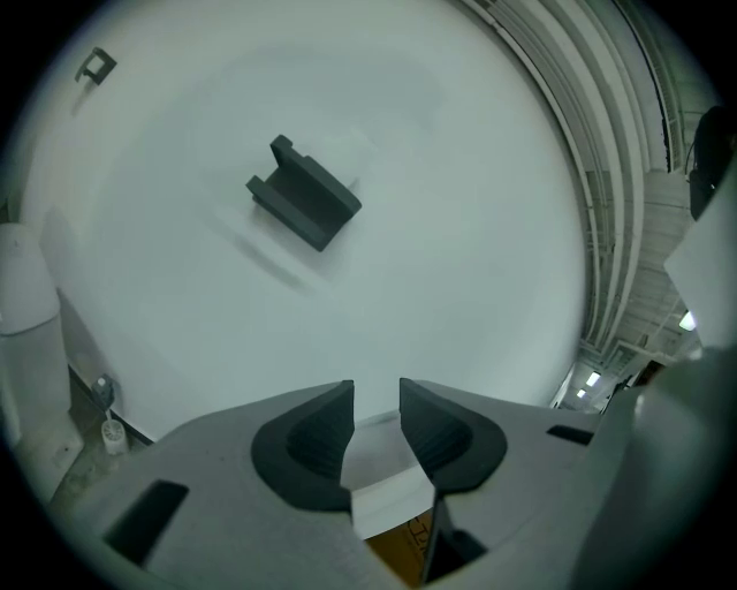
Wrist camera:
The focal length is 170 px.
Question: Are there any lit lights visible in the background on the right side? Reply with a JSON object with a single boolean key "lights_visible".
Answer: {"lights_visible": true}

Question: Camera-wise, the surface at x=410, y=330 or the surface at x=530, y=251, which is closer?
Answer: the surface at x=410, y=330

Question: The surface at x=309, y=349 and the surface at x=420, y=375: which one is nearer to the camera?
Answer: the surface at x=309, y=349

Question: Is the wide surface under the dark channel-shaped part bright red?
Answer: No, that surface is white or pale grey, not red.

Question: Does the gap between the lens and the black bracket @ x=306, y=194 exceed 490 millimeters?
Answer: nope

Question: quick q: the surface at x=403, y=443 under 300 millimeters from the cam?
Answer: nope

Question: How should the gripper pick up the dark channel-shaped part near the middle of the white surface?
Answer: Line the jaws up across one of its raised side walls, then close gently and lift it straight off the surface.

